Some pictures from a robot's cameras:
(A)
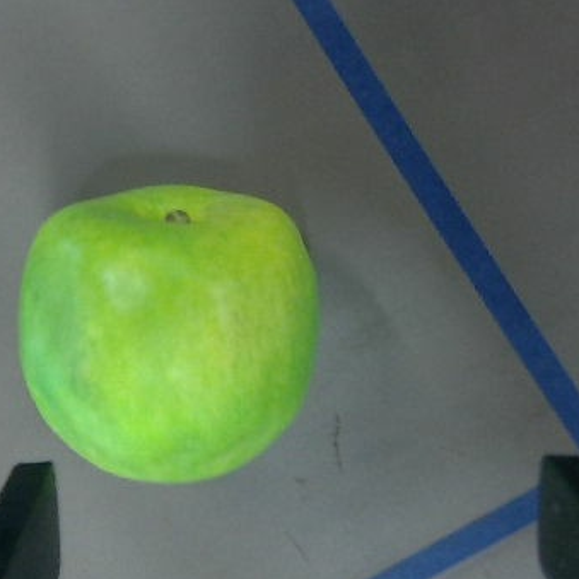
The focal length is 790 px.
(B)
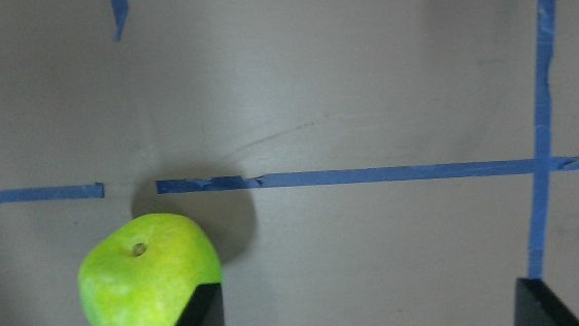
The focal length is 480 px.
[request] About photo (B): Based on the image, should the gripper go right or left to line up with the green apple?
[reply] left
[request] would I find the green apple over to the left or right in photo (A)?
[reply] left
